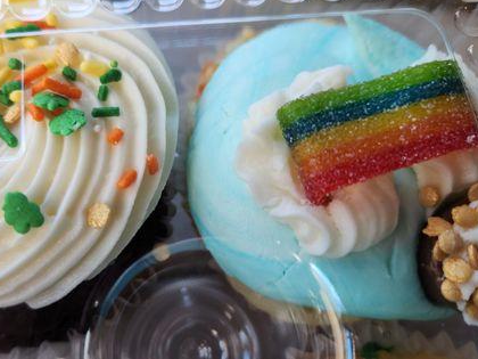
Input: Tell me the distance from the viewpoint to the rainbow candy stripe. In millimetres, please. Tell me briefly.
Output: Roughly 224 millimeters from the viewpoint.
Input: Distance from the green shamrock candy at (22, 212) to the blue frosting at (254, 226)? In millimetres, please. Answer in a sentence.
Output: It comes to 51 millimeters.
Input: How far does the cupcake at (343, 168) sit from the white frosting swirl at (288, 198)? In millimetres, please. Tell me briefly.
Output: Just about 14 millimeters.
Input: Tell me the distance between the camera and the spot at pixel (73, 213). In millimetres, please. Tell me briefly.
Output: Roughly 225 millimeters.
Input: What's the z-distance of the white frosting swirl at (288, 198) from the camera? In millimetres, please. Answer in a sentence.
Output: That's 224 millimeters.
